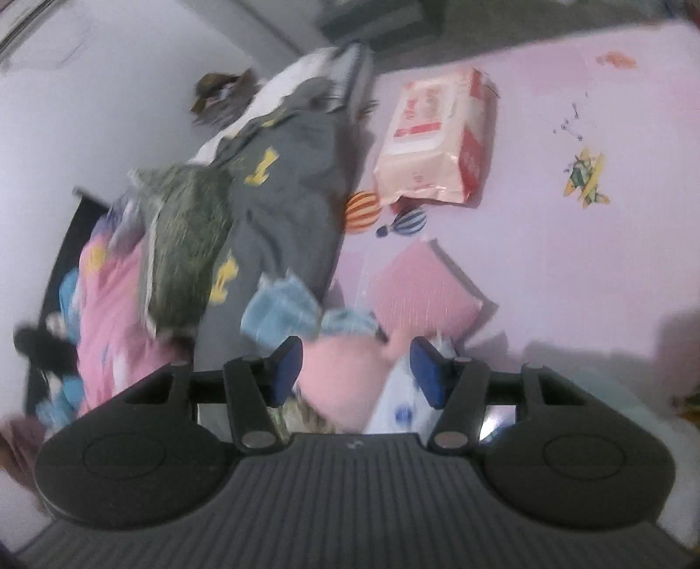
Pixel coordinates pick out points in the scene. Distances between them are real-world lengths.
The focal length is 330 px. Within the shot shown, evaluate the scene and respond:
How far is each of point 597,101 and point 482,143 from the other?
0.524ft

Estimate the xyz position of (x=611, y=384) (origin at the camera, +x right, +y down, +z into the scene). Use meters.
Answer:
(0.197, 0.090, 0.182)

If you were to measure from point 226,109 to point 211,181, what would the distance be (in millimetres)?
1901

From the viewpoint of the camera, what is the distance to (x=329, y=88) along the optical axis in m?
0.459

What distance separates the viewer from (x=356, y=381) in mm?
237

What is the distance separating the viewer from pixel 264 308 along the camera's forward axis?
0.332m

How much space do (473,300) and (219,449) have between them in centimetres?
25.4

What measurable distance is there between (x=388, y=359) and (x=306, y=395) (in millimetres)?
86

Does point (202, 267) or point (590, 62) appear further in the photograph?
point (202, 267)

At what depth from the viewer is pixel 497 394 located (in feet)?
0.262

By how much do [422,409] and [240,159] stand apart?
26.70 inches

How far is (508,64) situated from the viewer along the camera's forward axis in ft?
1.189

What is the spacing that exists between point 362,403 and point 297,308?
13.3 cm

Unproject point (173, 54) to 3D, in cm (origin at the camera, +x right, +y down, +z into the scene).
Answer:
(-148.1, -172.9, 192.5)

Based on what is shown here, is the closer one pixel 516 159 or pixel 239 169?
pixel 516 159

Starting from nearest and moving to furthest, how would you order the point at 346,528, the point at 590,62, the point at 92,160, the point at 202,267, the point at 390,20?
1. the point at 346,528
2. the point at 590,62
3. the point at 202,267
4. the point at 390,20
5. the point at 92,160

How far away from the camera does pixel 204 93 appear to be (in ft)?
7.065

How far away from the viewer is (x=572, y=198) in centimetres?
25.5

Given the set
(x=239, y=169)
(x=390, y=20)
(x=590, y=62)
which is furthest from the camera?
(x=390, y=20)

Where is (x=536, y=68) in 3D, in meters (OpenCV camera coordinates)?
(0.243, -0.268, 0.329)

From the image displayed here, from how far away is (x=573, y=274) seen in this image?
0.234 metres

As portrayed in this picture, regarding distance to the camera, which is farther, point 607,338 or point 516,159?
point 516,159

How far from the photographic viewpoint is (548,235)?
26.0 cm
